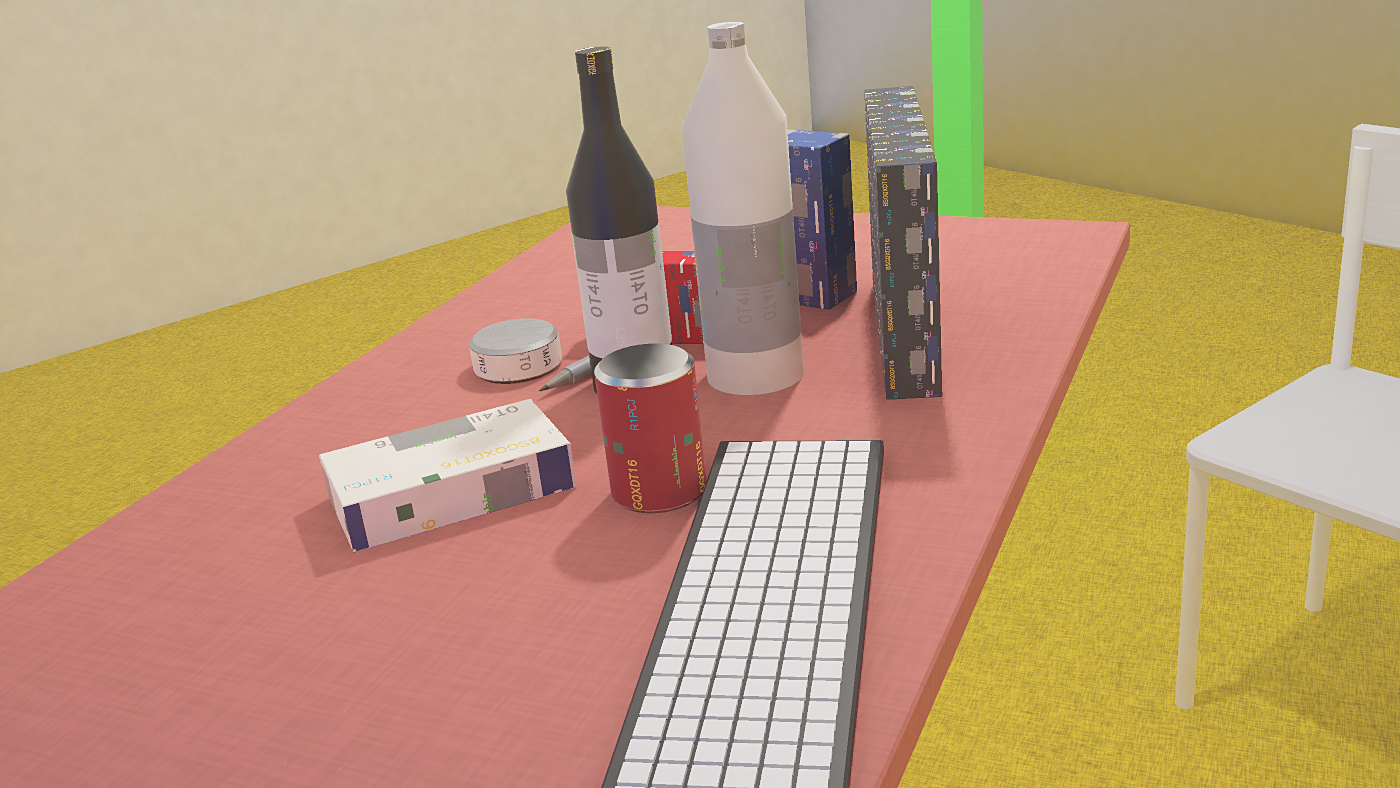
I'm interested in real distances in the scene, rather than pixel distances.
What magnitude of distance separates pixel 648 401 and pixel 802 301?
0.437 m

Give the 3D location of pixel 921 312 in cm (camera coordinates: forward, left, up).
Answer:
(110.9, -18.3, 6.7)

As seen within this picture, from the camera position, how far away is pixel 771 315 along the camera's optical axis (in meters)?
1.154

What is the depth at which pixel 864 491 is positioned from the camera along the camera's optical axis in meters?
0.974

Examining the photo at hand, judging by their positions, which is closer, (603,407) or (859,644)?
(859,644)

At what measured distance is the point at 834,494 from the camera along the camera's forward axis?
0.970m

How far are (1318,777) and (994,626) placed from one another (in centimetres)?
58.7

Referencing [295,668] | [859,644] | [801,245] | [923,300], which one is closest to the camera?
[859,644]

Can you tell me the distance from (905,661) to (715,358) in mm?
435

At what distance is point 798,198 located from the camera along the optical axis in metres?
1.317

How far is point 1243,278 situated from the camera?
3.785m

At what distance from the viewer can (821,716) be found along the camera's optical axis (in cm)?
74.3

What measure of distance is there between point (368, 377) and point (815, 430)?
463 mm

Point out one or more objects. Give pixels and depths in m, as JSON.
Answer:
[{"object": "box", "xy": [446, 473], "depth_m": 1.009}, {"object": "can", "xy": [515, 351], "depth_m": 1.239}]

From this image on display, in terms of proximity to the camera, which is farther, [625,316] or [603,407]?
[625,316]

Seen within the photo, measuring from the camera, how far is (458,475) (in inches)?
39.63

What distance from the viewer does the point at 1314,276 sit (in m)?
3.749

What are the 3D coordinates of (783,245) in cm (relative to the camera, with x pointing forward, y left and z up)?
(113.9, -7.1, 12.6)
